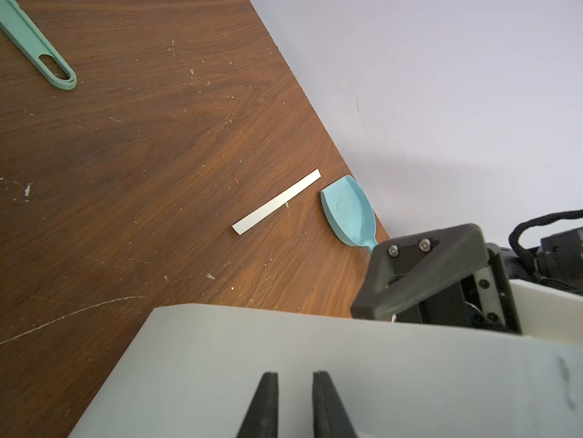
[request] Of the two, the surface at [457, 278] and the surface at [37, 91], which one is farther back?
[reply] The surface at [37, 91].
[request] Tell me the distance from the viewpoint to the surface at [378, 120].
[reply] 0.526 meters.
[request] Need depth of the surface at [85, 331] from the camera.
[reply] 0.194 meters.
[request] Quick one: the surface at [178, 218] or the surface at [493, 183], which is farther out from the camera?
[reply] The surface at [493, 183].
